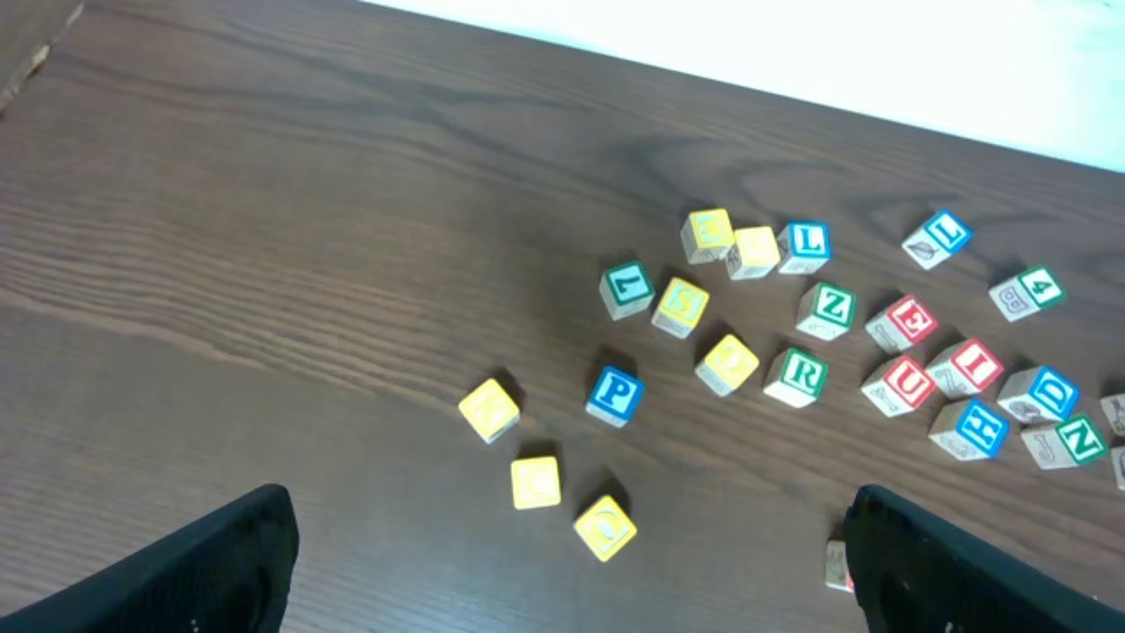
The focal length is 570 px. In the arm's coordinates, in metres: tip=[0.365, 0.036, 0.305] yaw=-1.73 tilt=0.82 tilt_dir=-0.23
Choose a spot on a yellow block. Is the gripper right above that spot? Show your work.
Yellow block: at (537, 493)
Spot straight below the gripper: (529, 530)
Error right in the image ≈ 0.003 m
Error up in the image ≈ 0.023 m
Image right, in the arm's axes = (cos(yaw), sin(yaw)) = (cos(-1.73), sin(-1.73)) = (-0.159, -0.987)
Image up, in the arm's axes = (-sin(yaw), cos(yaw)) = (0.987, -0.159)
Move = error right × image right + error up × image up = 0.003 × (-0.159, -0.987) + 0.023 × (0.987, -0.159) = (0.022, -0.007) m
Goal = tip + move = (0.365, 0.036) + (0.022, -0.007) = (0.387, 0.029) m
Distance to move = √(0.022² + (-0.007)²) = 0.023 m
Lined up (within 0.02 m)? 0.023 ≥ 0.02, so no
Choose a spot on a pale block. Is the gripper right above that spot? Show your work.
Pale block: at (705, 234)
Spot straight below the gripper: (529, 530)
Error right in the image ≈ 0.127 m
Error up in the image ≈ 0.213 m
Image right, in the arm's axes = (cos(yaw), sin(yaw)) = (cos(-1.73), sin(-1.73)) = (-0.159, -0.987)
Image up, in the arm's axes = (-sin(yaw), cos(yaw)) = (0.987, -0.159)
Move = error right × image right + error up × image up = 0.127 × (-0.159, -0.987) + 0.213 × (0.987, -0.159) = (0.190, -0.159) m
Goal = tip + move = (0.365, 0.036) + (0.190, -0.159) = (0.555, -0.123) m
Distance to move = √(0.190² + (-0.159)²) = 0.248 m
Lined up (within 0.02 m)? 0.248 ≥ 0.02, so no
